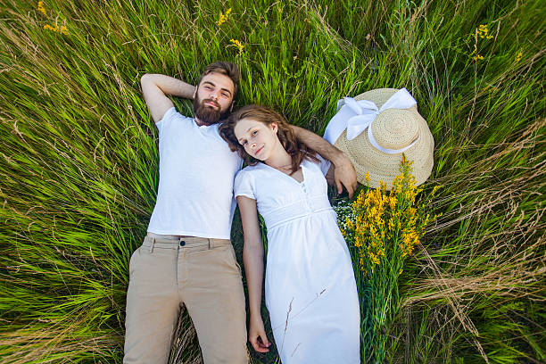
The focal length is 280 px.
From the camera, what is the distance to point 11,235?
248cm

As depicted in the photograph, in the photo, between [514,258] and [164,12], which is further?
[164,12]

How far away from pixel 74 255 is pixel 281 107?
2465 mm

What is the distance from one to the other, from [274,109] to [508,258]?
246 centimetres

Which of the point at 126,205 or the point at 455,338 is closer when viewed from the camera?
the point at 455,338

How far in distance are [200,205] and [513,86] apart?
9.98 ft

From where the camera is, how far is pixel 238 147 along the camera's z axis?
271 centimetres

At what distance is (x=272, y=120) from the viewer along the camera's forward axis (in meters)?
2.68

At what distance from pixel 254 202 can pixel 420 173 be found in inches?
59.5

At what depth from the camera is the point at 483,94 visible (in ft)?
8.71

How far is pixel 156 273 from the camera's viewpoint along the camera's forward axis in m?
2.30

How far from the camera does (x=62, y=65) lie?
116 inches

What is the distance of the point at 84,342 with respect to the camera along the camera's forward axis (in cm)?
226

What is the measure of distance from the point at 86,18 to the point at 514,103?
14.3 ft

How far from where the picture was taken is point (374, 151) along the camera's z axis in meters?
2.49

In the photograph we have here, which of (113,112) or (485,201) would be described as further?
(113,112)

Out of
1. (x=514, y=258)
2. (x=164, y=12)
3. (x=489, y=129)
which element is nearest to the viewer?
(x=514, y=258)

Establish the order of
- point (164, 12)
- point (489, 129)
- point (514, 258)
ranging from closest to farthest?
point (514, 258), point (489, 129), point (164, 12)

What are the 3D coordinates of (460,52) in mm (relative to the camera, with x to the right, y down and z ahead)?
(1894, -1309, 2814)

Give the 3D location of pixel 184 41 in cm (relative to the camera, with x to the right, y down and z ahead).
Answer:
(-98, -156, 310)

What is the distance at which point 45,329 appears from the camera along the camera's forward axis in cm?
223

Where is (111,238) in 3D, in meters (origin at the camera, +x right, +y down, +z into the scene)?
(-1.52, 0.53, 2.63)

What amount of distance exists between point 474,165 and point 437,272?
3.30 ft
